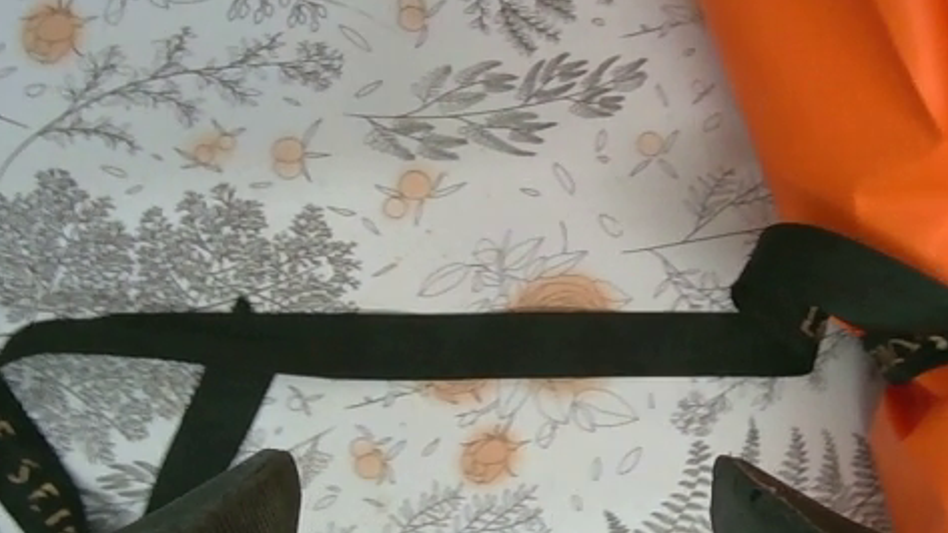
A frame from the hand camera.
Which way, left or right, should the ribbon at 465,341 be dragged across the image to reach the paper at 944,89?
right
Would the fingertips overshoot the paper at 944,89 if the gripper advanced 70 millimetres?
no
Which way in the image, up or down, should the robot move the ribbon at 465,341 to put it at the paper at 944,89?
up
